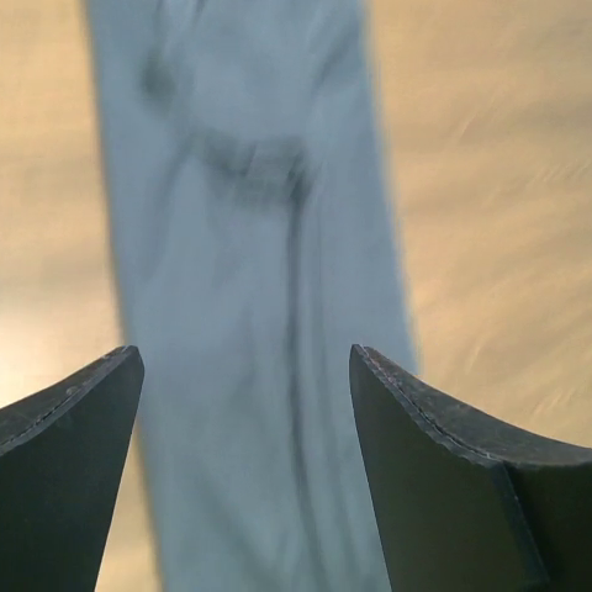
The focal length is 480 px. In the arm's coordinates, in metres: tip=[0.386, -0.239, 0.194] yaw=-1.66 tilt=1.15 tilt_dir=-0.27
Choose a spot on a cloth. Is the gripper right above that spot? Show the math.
Cloth: pixel (258, 265)
Where the gripper would land: (157, 385)
Offset right in the picture: about 0.066 m
Offset up in the picture: about 0.084 m
Picture right, in the arm's axes = (cos(yaw), sin(yaw)) = (cos(-1.66), sin(-1.66)) = (-0.089, -0.996)
Picture up, in the arm's axes = (-sin(yaw), cos(yaw)) = (0.996, -0.089)
Move = offset right * picture right + offset up * picture up = 0.066 * (-0.089, -0.996) + 0.084 * (0.996, -0.089) = (0.078, -0.073) m
Target = tip + move = (0.386, -0.239) + (0.078, -0.073) = (0.464, -0.312) m
Length of the move = sqrt(0.078^2 + (-0.073)^2) = 0.107 m
Lined up (within 0.02 m)? 0.107 >= 0.02, so no
